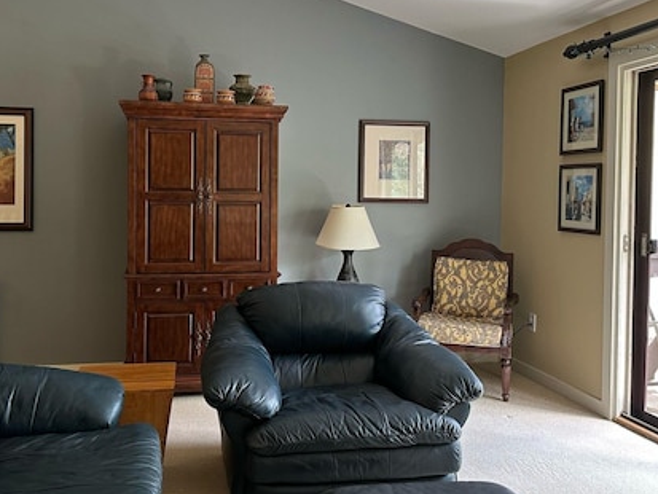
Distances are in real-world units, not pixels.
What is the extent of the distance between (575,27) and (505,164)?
3.98 ft

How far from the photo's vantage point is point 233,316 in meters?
3.23

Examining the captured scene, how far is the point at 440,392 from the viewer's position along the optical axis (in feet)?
8.87

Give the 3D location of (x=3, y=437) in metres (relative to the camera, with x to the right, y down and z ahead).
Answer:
(-1.19, 0.69, 2.39)

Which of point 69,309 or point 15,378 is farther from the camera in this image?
point 69,309

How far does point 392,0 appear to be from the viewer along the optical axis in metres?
4.46

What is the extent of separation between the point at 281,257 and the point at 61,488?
2.93 metres

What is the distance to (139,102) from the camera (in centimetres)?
394

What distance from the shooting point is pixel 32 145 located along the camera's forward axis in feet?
14.2

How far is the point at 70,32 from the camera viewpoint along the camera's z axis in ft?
14.2

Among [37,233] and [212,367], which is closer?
[212,367]

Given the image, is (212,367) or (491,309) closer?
(212,367)

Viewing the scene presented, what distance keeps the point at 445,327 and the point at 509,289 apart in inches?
25.5

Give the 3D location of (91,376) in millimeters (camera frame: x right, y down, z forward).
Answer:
(-952, 518, 2615)

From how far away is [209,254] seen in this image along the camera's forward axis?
4.17 m

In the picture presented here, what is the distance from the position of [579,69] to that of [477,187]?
121 centimetres

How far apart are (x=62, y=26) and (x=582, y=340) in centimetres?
401

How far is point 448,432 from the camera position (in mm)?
2685

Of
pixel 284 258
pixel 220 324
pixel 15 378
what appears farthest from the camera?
pixel 284 258

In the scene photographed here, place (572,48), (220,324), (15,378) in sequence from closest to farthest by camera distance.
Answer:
(15,378)
(220,324)
(572,48)

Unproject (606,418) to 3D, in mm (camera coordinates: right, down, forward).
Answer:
(1616, 993, 4030)

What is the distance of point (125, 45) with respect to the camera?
4.40 meters

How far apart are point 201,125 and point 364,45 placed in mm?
1478
